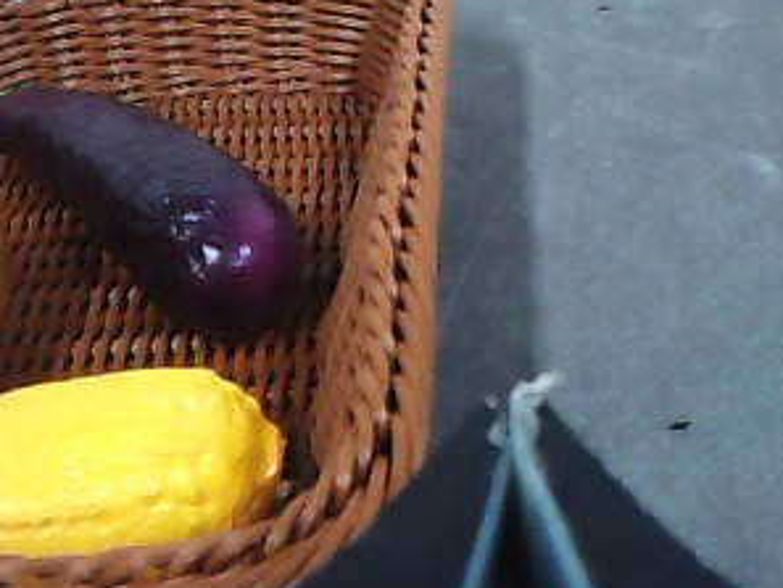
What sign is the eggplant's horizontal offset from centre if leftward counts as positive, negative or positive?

positive

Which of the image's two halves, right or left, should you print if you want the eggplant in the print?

left

